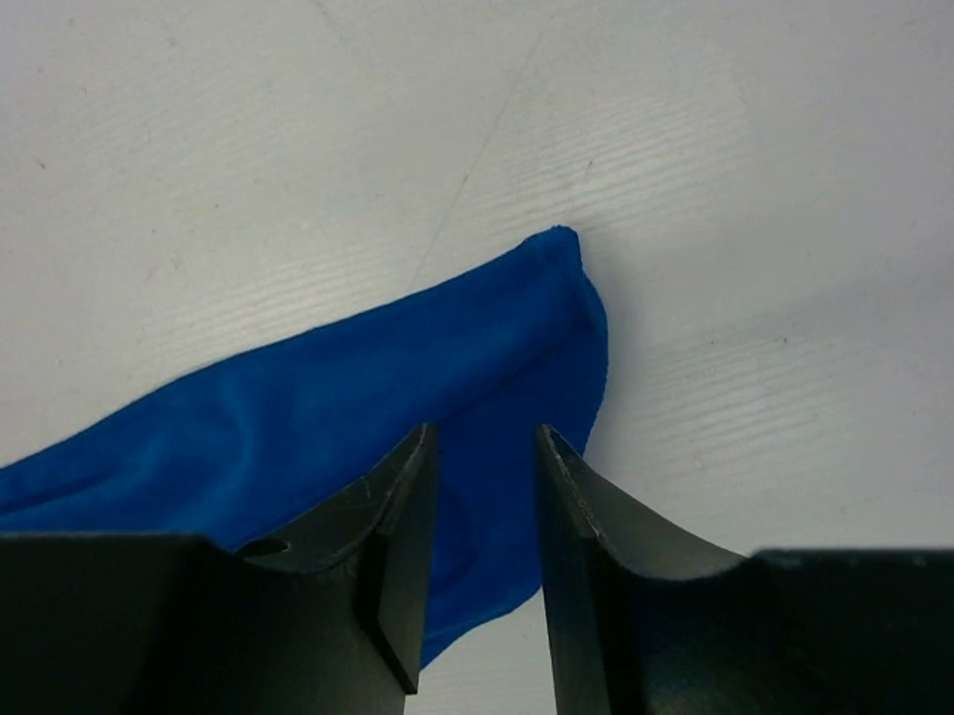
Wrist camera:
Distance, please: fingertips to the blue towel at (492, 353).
82mm.
